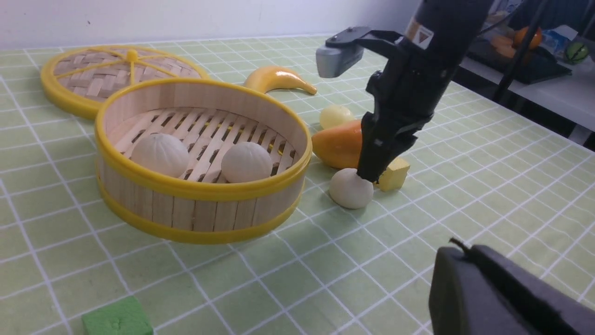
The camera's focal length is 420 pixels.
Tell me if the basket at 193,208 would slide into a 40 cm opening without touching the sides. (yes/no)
Yes
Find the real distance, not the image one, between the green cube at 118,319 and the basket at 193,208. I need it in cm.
~11.4 cm
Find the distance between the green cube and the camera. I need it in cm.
~27.7 cm
